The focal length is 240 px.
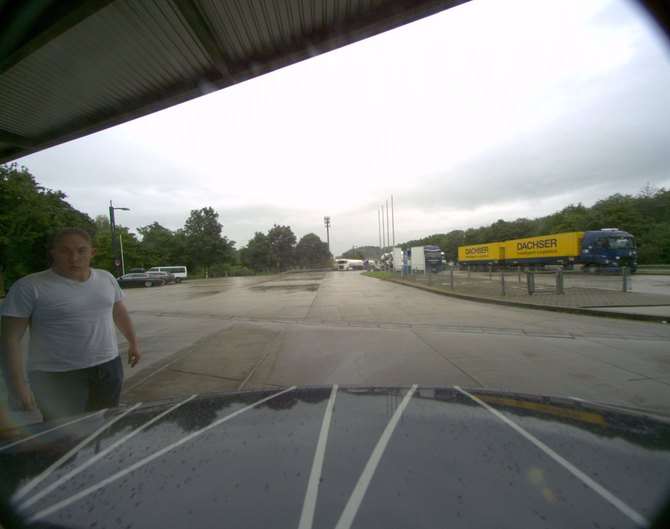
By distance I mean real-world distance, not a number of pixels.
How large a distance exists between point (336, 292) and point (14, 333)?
43.1ft

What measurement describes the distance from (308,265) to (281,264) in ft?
24.8

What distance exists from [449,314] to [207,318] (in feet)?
25.8

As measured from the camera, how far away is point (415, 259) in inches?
961

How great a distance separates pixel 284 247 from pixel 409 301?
2062 inches

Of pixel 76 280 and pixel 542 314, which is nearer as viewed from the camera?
pixel 76 280

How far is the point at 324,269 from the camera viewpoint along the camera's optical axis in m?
66.0

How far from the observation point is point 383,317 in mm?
7286

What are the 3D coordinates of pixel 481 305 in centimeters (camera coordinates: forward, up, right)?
(867, -143, 534)

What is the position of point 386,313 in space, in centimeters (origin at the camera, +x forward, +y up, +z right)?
(774, -154, 164)

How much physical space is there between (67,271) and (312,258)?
64.1m

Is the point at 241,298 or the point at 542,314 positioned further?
the point at 241,298

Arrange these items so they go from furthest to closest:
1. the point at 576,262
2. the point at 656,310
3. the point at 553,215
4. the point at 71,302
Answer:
the point at 553,215 → the point at 576,262 → the point at 656,310 → the point at 71,302

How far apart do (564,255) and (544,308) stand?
22.2 m

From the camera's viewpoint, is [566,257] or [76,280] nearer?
[76,280]

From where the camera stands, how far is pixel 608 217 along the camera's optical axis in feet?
111

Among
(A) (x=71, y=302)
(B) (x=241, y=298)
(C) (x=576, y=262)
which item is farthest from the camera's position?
(C) (x=576, y=262)

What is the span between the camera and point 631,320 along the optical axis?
18.4 ft

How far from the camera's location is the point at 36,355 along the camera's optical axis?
133 cm

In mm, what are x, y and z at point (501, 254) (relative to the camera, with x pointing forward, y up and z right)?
(30176, 1642, 21129)

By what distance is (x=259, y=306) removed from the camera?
9.89 meters

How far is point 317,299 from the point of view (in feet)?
37.9

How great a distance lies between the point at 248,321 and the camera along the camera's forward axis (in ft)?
23.8
